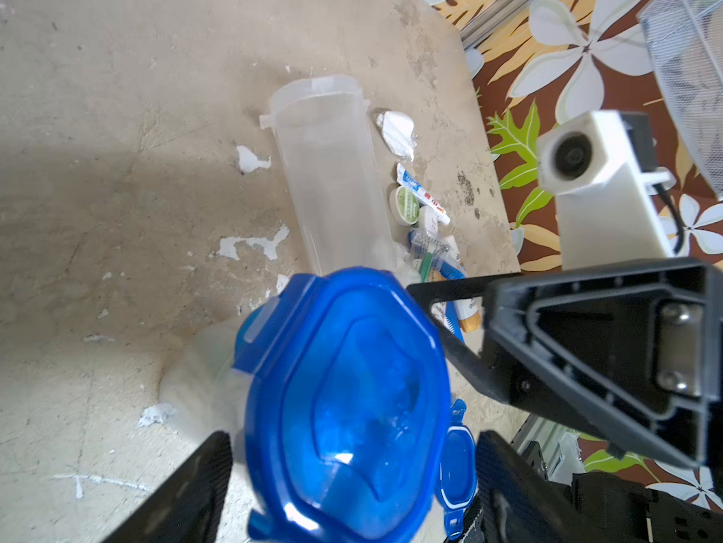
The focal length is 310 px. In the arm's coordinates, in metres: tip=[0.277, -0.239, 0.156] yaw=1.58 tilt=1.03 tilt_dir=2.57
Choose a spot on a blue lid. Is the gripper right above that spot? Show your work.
Blue lid: at (338, 348)
Spot straight below the gripper: (359, 449)
Offset right in the picture ≈ -0.010 m
Offset up in the picture ≈ 0.028 m
Picture right, in the arm's axes = (cos(yaw), sin(yaw)) = (cos(1.58), sin(1.58)) = (-0.009, 1.000)
Picture up, in the arm's axes = (-sin(yaw), cos(yaw)) = (-1.000, -0.009)
Move = offset right × picture right + offset up × picture up = -0.010 × (-0.009, 1.000) + 0.028 × (-1.000, -0.009) = (-0.028, -0.010) m
Goal = tip + move = (0.277, -0.239) + (-0.028, -0.010) = (0.249, -0.249) m
Length of the move = √((-0.028)² + (-0.010)²) = 0.030 m
Lined up (within 0.02 m)? 0.030 ≥ 0.02, so no
